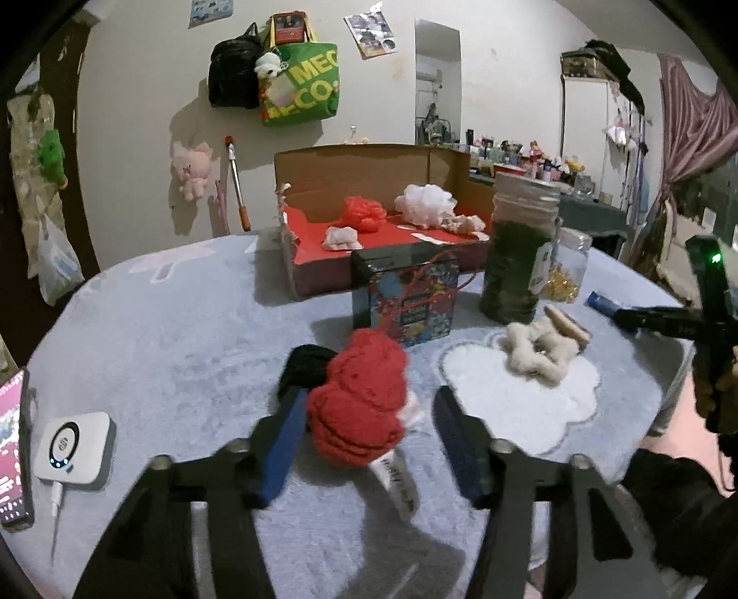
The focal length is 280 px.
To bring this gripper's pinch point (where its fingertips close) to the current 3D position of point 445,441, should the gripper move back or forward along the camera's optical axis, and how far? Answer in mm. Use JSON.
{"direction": "back", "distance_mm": 33}

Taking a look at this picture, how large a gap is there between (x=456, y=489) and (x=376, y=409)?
0.199 ft

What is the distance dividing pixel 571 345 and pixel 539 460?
155 mm

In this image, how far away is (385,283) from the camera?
17.2 cm

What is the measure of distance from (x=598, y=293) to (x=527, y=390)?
243 millimetres

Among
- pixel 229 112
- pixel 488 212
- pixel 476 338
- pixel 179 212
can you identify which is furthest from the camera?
pixel 179 212

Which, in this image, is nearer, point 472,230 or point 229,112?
point 472,230

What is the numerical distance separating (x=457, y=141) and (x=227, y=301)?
62.13 inches

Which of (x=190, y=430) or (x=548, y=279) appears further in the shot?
(x=548, y=279)

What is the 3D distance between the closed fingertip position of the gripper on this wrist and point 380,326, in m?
0.066

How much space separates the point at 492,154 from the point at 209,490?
5.316 feet

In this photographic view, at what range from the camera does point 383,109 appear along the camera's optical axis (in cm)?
110.7

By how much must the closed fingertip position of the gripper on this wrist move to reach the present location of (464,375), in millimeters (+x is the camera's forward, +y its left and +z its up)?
(52, -65, -3)

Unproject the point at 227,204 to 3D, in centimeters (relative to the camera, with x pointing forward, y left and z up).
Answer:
(110.0, 65.0, 52.6)

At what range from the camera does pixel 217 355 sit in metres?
0.196

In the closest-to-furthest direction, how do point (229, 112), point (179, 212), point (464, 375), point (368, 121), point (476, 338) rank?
point (464, 375)
point (476, 338)
point (229, 112)
point (179, 212)
point (368, 121)

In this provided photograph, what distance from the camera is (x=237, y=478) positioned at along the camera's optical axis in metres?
0.062

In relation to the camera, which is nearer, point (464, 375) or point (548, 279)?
point (464, 375)

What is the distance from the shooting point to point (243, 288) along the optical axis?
28.3cm

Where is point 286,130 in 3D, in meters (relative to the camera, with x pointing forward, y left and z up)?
(1.025, 0.374, 0.853)

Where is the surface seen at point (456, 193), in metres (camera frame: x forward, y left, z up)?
(0.522, -0.179, 0.259)

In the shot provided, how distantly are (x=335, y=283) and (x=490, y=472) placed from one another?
222 millimetres

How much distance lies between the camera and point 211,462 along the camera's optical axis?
6.5 cm

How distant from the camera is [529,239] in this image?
0.188 m

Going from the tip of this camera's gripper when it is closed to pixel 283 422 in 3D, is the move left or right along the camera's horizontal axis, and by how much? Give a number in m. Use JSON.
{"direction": "left", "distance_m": 0.029}

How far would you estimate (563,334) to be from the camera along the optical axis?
0.629 ft

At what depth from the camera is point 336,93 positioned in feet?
2.830
